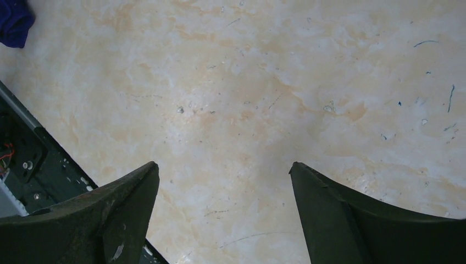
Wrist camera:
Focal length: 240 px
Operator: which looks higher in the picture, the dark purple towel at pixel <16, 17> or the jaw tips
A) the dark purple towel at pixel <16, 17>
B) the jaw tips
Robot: A)
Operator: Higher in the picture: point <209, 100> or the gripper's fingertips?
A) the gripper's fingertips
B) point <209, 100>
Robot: B)
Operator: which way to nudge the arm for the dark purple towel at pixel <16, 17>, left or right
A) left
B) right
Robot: A)
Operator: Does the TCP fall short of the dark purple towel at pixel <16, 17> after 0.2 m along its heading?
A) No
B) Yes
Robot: B)
